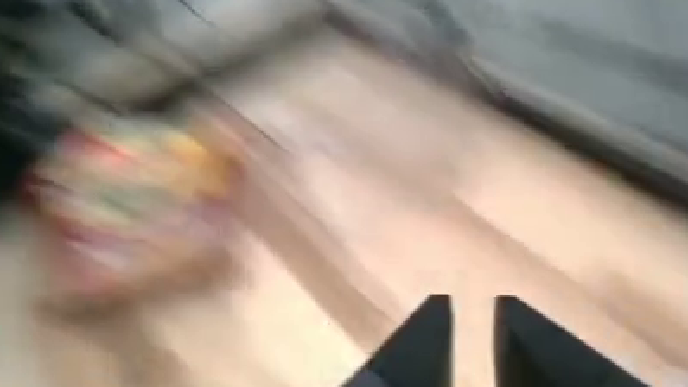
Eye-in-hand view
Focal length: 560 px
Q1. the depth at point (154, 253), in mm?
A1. It's 442 mm away.

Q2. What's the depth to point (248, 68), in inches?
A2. The camera is 23.0 in from point (248, 68).

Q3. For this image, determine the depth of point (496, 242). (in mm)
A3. I'd estimate 368 mm.

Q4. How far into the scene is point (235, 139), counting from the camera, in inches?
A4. Close to 20.1 in.

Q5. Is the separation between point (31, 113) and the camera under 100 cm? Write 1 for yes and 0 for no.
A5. 1

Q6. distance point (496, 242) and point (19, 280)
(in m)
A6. I get 0.359 m.

